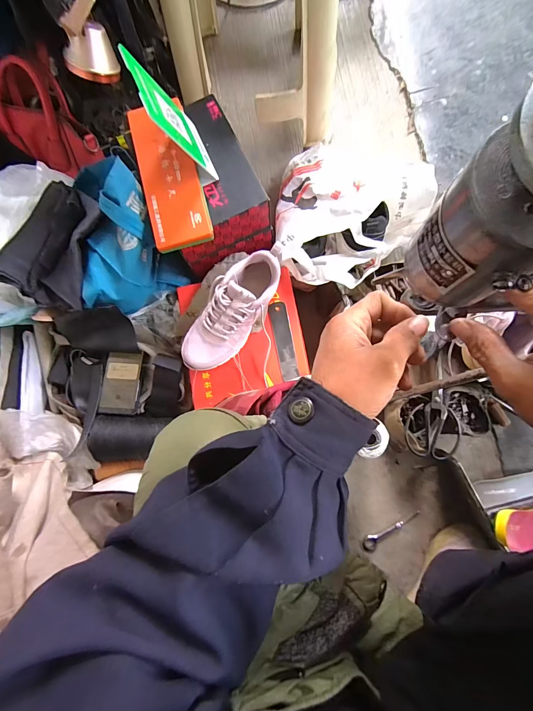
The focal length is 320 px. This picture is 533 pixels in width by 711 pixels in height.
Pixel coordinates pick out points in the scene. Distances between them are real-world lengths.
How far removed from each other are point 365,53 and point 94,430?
0.97 meters

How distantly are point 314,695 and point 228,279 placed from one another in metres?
0.46

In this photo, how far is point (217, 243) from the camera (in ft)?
1.80

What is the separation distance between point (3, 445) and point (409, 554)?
748 millimetres

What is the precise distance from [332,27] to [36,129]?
1.849 ft

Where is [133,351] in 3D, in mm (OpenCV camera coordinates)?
(-249, -8, 605)

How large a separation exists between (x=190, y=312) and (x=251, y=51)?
659mm

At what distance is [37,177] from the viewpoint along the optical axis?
21.18 inches

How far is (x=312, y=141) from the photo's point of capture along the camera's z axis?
71.1 centimetres

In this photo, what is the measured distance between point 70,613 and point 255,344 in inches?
16.84

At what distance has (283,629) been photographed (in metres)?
0.28

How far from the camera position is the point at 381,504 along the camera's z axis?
640mm

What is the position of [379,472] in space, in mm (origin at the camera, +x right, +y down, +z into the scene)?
(227, 236, 650)

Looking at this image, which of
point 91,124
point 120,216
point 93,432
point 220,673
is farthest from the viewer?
point 91,124

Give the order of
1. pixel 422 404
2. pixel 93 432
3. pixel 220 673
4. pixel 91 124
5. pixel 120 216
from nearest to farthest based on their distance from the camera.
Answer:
pixel 220 673
pixel 120 216
pixel 93 432
pixel 422 404
pixel 91 124

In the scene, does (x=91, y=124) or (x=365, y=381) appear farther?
(x=91, y=124)

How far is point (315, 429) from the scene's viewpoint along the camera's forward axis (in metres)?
0.23

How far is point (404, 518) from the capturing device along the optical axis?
634 mm

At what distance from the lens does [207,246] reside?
21.58 inches

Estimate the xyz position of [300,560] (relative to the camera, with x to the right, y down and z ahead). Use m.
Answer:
(0.022, 0.133, 0.210)

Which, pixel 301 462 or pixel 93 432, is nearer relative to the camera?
pixel 301 462

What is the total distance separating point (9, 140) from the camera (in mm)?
594

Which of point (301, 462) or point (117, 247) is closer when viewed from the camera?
point (301, 462)
